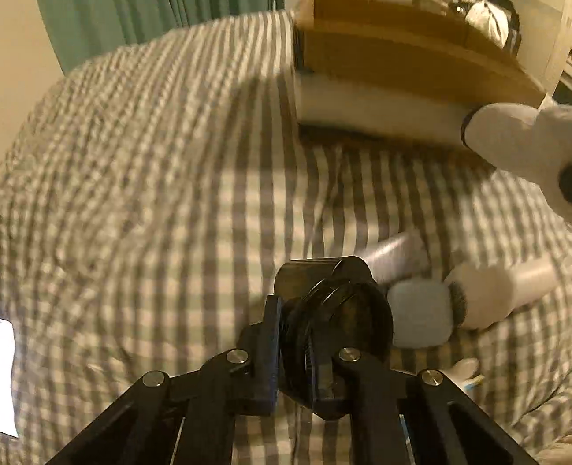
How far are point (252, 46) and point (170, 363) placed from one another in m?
0.45

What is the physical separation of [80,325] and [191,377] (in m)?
0.15

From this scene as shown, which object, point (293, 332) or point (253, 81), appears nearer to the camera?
point (293, 332)

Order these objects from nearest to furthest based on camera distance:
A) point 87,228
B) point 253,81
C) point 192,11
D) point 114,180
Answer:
point 87,228 → point 114,180 → point 253,81 → point 192,11

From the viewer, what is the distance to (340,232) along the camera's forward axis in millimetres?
206

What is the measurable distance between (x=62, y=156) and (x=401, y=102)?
14.86 inches

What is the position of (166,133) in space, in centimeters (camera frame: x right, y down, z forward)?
(-13.5, -11.1, 27.1)

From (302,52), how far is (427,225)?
0.16 metres

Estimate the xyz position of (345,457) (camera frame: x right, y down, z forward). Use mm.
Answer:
(39, 148, 130)

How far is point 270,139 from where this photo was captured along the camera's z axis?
8.73 inches

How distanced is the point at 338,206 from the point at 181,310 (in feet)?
0.47

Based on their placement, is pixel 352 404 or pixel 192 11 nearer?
pixel 352 404

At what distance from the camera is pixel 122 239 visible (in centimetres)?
19.8

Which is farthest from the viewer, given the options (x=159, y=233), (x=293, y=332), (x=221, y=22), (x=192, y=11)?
(x=192, y=11)

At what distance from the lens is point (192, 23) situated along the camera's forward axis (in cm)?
167.4

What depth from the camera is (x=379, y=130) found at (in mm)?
201

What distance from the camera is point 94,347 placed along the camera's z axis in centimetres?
14.6

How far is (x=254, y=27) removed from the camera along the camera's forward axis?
0.42 metres

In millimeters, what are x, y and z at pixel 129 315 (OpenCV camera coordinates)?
(-104, 55, 153)

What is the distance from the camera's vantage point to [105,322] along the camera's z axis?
152mm

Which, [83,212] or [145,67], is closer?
[83,212]

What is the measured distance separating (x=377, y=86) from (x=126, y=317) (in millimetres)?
236

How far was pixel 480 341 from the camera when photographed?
0.15 m
